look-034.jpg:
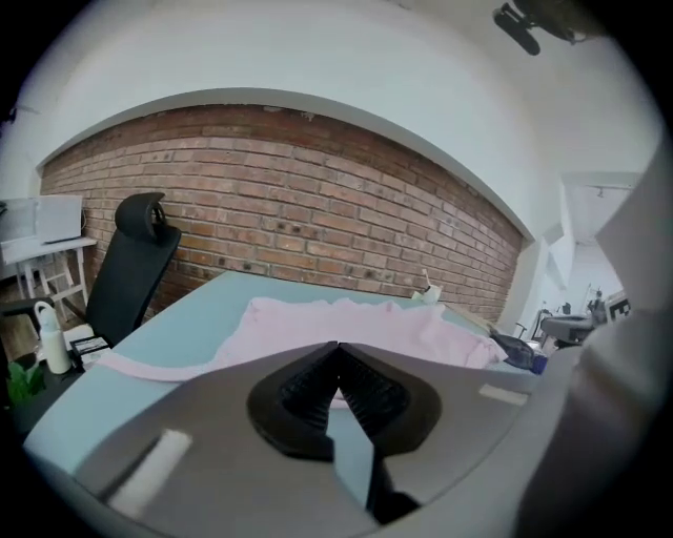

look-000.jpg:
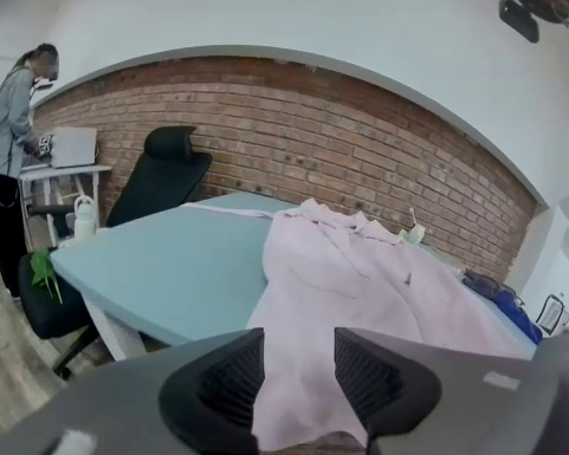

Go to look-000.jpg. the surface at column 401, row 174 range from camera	31 inches
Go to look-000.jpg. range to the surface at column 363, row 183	32 inches
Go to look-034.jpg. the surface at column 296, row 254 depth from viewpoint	24 inches
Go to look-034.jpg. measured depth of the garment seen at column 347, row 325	14 inches
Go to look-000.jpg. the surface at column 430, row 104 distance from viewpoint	23 inches
